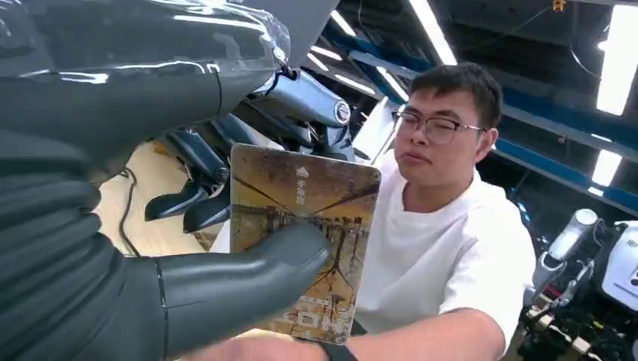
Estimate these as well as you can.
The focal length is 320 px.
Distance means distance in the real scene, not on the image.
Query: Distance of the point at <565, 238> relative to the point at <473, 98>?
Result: Approximately 142.0 centimeters
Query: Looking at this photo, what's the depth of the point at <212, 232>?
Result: Approximately 56.2 centimeters
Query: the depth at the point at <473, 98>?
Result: Approximately 48.6 centimeters
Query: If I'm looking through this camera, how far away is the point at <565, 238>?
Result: Approximately 150.2 centimeters
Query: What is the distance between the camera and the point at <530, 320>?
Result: Approximately 162.8 centimeters
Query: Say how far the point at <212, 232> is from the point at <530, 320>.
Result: Approximately 175.1 centimeters
